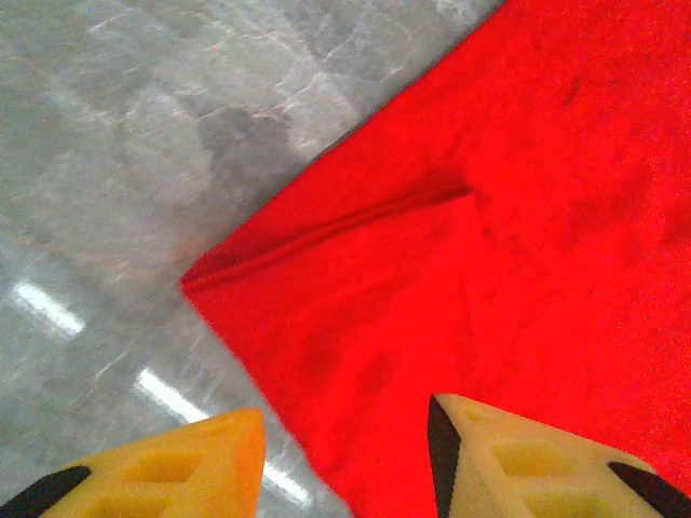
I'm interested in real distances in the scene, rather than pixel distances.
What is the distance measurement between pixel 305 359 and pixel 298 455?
49mm

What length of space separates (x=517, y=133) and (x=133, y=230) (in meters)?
0.14

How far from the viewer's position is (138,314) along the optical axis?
0.15 meters

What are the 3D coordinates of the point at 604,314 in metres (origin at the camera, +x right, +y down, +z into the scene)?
(0.120, 0.025, 0.191)

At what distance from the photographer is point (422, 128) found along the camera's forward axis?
0.15m

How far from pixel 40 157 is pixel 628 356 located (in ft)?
0.84

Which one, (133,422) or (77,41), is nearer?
(77,41)

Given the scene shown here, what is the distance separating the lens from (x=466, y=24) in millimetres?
148

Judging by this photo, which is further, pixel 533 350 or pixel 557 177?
pixel 533 350

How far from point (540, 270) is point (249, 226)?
0.396 ft

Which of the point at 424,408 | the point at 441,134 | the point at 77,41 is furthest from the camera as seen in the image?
the point at 424,408

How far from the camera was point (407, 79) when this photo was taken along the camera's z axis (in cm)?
14.9

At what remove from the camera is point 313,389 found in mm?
170

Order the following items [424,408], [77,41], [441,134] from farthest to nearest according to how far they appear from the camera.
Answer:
1. [424,408]
2. [441,134]
3. [77,41]

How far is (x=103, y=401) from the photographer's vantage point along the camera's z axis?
0.16m

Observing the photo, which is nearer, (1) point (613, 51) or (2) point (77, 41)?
(2) point (77, 41)

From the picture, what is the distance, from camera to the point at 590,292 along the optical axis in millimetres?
187

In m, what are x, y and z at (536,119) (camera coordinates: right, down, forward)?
(0.074, -0.054, 0.160)

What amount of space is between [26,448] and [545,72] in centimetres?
23.8

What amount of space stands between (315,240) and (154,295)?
2.39 inches

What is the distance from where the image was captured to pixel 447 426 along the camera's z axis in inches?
2.99

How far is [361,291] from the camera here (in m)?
0.16

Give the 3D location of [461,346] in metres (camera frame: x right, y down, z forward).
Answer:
(0.051, 0.037, 0.179)
